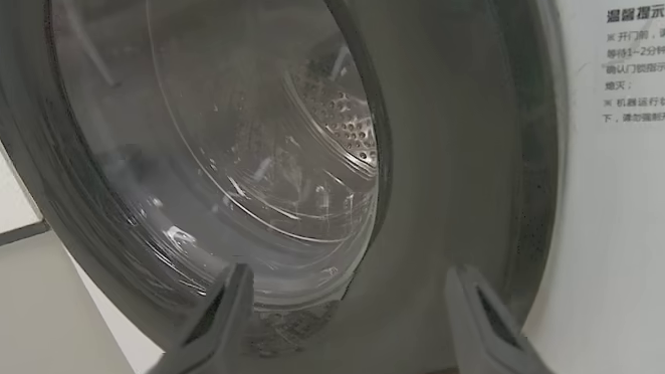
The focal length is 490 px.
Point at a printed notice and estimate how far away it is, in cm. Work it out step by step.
Position in the image: (649, 35)
Endpoints: (646, 5), (646, 126)
Size in pixels = 126 − 5 = 121 px
True size ≈ 4.9 cm
Depth = focal length × true size / size in pixels = 490 × 4.9 / 121 = 19.8 cm
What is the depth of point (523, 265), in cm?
23.1
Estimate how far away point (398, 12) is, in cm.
20.4
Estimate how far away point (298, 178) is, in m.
0.357
